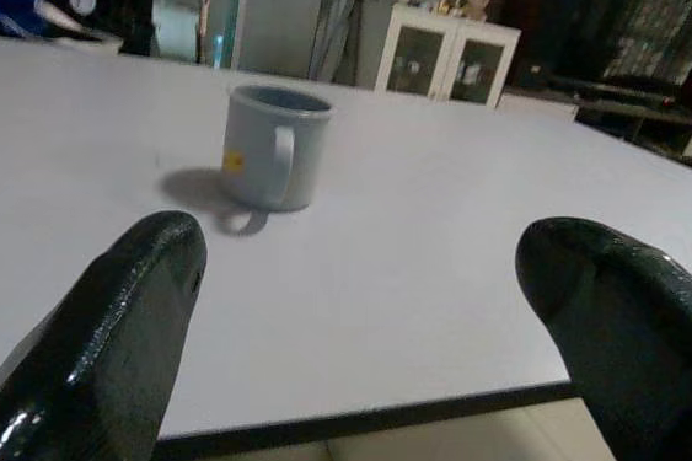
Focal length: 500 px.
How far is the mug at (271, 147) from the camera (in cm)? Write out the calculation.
True size ≈ 7.2 cm
Endpoints: (224, 136), (319, 159)
Apparent size = sqrt((319 - 224)^2 + (159 - 136)^2) = 98 px
Depth = focal length * true size / apparent size = 500 * 7.2 / 98 = 36.7 cm
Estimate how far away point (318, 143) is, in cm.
36.6
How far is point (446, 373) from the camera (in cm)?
25.2
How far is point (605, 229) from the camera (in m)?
0.085
